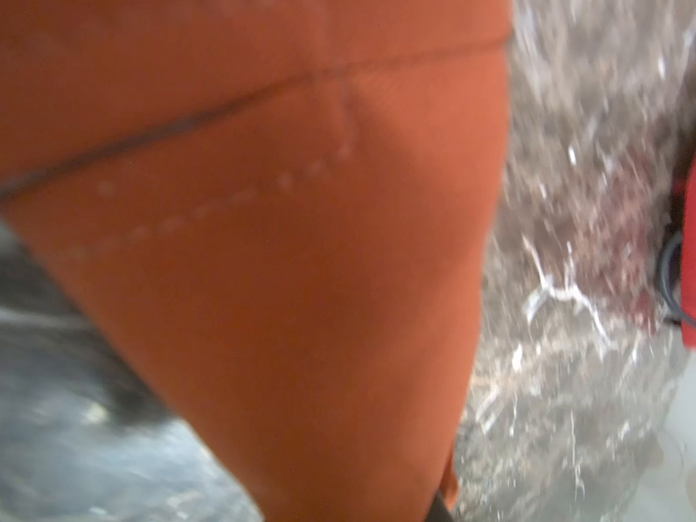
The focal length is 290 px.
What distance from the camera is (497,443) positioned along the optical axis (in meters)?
0.205

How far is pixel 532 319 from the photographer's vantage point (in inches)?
7.48

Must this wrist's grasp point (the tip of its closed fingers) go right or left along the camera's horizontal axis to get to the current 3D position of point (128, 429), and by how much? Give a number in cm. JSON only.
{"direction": "left", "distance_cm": 6.8}

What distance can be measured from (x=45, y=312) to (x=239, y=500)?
90 mm

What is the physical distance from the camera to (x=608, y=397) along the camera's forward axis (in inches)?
11.96

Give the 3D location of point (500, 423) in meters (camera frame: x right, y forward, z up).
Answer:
(0.106, 0.200, -0.105)

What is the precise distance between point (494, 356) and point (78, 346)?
19.3 centimetres

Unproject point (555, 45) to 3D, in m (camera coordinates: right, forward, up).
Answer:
(0.104, 0.143, 0.100)

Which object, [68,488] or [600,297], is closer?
[68,488]

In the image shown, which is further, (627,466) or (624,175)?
(627,466)

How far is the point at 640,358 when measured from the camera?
0.329 metres

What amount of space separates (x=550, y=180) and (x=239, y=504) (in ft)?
0.698

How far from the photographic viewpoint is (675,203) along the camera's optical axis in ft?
0.893

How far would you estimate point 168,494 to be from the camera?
10.0 cm

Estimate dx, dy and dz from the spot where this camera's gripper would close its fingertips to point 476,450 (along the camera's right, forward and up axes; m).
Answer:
(0.084, 0.098, -0.068)

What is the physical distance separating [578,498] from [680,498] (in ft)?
1.119

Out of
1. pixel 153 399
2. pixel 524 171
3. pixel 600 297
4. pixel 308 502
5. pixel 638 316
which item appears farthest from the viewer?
pixel 638 316

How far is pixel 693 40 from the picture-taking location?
0.710 feet

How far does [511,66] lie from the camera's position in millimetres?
131

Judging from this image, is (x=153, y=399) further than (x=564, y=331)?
No

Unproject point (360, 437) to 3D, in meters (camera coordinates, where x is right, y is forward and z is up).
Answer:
(0.003, 0.071, -0.040)

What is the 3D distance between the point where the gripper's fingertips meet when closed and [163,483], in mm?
66

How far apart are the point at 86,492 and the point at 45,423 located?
2.5 centimetres

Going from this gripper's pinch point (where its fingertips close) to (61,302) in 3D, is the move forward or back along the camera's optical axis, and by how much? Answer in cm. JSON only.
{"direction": "back", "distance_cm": 2.0}

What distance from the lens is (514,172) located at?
0.488 feet

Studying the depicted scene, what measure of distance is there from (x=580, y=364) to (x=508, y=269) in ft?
0.523

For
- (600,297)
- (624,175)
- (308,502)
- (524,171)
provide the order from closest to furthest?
(308,502), (524,171), (624,175), (600,297)
